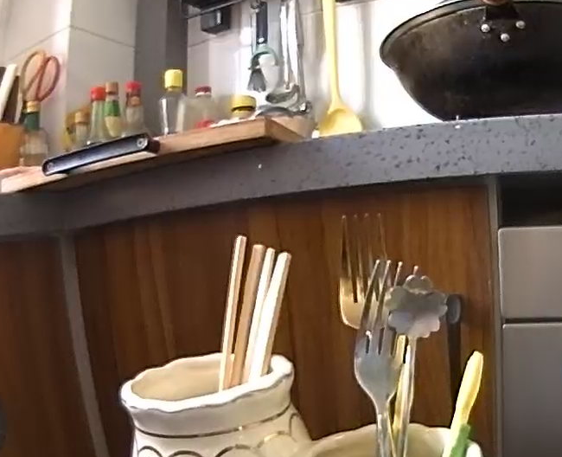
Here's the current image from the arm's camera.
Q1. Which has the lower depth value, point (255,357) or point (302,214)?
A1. Point (255,357)

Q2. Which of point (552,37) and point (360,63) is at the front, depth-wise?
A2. Point (552,37)

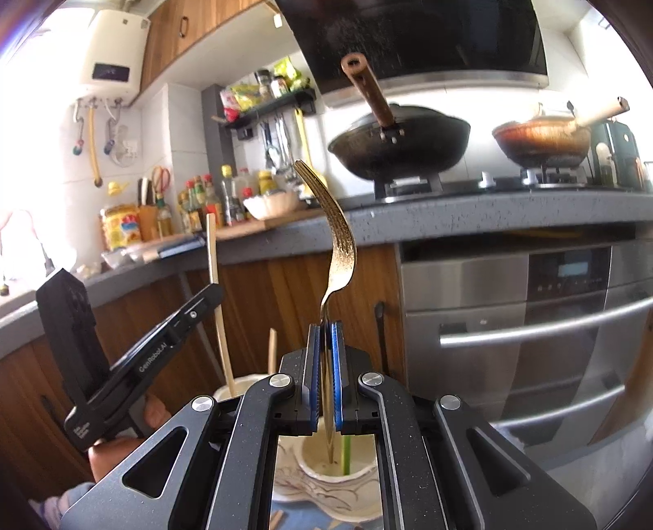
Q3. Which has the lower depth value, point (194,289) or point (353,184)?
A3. Point (194,289)

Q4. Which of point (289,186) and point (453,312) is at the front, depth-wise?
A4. Point (453,312)

